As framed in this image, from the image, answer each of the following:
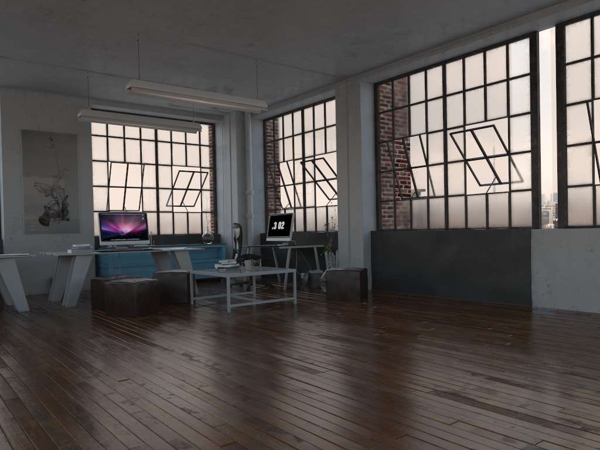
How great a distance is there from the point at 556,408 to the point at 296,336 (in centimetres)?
237

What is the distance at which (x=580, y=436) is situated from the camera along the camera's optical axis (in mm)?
2268

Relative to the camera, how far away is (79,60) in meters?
6.93

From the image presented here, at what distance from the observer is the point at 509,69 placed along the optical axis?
20.6ft

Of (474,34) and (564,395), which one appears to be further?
(474,34)

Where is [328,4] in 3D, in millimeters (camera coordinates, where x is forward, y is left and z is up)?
(5383, -295, 2430)

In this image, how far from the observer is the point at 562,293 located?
5701 mm

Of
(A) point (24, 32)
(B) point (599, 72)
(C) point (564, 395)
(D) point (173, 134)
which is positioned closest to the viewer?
(C) point (564, 395)

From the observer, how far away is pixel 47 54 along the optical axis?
262 inches

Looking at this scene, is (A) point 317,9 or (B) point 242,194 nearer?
(A) point 317,9

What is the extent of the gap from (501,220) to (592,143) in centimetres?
133

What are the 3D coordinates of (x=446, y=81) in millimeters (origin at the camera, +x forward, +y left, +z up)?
(6982, -1973, 2120)

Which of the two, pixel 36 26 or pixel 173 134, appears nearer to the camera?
pixel 36 26

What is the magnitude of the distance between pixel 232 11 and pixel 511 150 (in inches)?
143

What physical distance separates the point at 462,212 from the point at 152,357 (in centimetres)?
455

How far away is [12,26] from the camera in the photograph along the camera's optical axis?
18.9ft

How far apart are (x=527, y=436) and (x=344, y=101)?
656 cm

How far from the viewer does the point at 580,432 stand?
91.0 inches

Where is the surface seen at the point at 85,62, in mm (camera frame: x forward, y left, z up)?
(7005, 2888, 2388)

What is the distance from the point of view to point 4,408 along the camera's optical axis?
280cm

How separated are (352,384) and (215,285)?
6360 millimetres

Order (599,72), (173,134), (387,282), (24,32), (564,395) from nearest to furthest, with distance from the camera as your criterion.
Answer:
(564,395)
(599,72)
(24,32)
(387,282)
(173,134)

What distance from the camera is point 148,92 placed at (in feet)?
19.6
